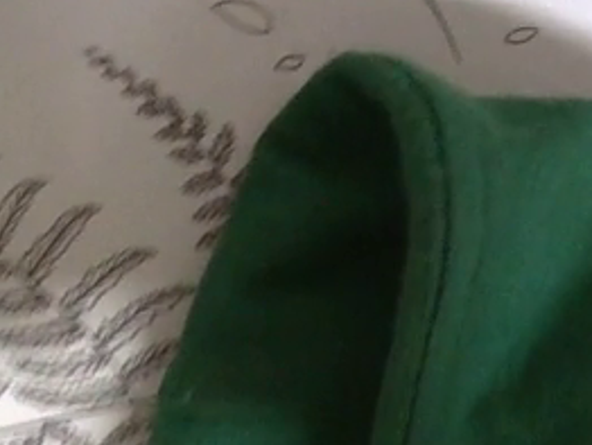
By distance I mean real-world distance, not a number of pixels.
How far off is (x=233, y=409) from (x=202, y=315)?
14mm

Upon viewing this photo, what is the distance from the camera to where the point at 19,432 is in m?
0.12

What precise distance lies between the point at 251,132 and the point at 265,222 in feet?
0.05

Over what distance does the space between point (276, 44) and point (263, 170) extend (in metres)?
0.02

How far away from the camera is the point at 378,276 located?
0.406 ft

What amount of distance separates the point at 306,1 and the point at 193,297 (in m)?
0.05

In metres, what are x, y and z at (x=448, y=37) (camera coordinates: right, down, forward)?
(0.023, -0.028, 0.135)

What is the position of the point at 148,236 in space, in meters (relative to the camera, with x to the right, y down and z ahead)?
(-0.021, 0.002, 0.126)

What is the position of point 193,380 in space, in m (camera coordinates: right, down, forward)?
(-0.014, 0.022, 0.122)

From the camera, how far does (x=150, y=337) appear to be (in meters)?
0.13

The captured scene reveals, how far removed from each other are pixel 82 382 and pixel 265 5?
0.197 ft

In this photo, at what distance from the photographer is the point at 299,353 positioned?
12.2 cm

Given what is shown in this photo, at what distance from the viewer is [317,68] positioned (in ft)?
0.43

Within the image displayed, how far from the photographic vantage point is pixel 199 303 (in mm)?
125

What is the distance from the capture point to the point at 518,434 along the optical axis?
11.3 centimetres

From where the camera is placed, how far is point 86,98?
0.12 metres

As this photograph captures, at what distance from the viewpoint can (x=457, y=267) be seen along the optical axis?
0.10 meters

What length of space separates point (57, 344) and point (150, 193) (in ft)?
0.08
